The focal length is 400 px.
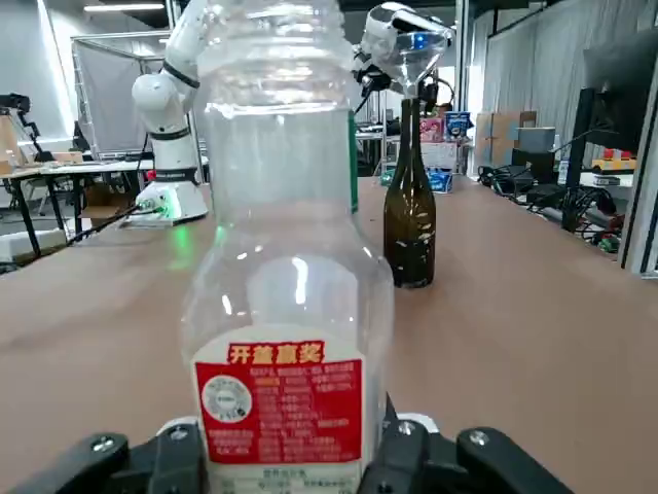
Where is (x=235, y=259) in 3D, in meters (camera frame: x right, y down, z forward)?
(-0.024, 0.003, 0.100)

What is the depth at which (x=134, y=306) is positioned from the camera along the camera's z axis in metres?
0.630

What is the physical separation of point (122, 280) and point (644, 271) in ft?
2.962

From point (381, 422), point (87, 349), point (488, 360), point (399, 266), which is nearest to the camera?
point (381, 422)

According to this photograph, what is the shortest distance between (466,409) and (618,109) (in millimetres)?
1212

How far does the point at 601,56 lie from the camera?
1264mm

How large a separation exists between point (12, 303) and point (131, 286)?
18.2cm

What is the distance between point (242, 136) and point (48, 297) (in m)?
0.748

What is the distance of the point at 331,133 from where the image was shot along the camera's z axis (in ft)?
0.336

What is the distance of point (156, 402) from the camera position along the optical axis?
410 mm

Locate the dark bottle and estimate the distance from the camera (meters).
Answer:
(410, 216), 0.625 meters

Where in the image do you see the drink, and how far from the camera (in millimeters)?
(283,340), 93 millimeters

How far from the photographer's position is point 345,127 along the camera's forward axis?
0.105m

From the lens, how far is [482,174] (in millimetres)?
1514

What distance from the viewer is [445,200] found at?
4.138 feet

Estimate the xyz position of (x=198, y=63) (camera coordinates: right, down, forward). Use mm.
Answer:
(-34, -48, 103)

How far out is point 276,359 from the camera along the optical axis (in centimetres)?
9.4

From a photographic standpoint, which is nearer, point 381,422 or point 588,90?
point 381,422

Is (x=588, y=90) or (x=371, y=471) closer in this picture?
(x=371, y=471)
